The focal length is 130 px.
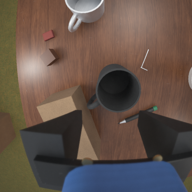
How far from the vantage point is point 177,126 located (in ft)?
0.217

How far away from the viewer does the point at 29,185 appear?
5.753 ft

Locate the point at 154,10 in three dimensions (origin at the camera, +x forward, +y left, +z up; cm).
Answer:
(25.6, -14.5, 21.1)

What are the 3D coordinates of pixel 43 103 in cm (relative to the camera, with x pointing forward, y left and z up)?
(25.5, 10.7, -1.6)

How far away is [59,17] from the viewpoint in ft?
0.911

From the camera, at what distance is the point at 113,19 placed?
10.75 inches

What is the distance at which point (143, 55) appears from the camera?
0.295m

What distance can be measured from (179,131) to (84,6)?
318 millimetres

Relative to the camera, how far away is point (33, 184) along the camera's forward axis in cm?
172.8

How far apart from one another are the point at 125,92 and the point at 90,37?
0.153 meters

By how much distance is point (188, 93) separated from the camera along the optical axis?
31.4cm

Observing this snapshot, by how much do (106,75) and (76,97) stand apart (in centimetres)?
9.3

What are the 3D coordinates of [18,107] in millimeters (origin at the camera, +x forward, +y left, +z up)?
(1260, 839, -123)

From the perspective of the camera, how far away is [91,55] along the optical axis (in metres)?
0.303

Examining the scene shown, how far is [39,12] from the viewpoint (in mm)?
273

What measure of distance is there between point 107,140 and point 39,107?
0.725 ft
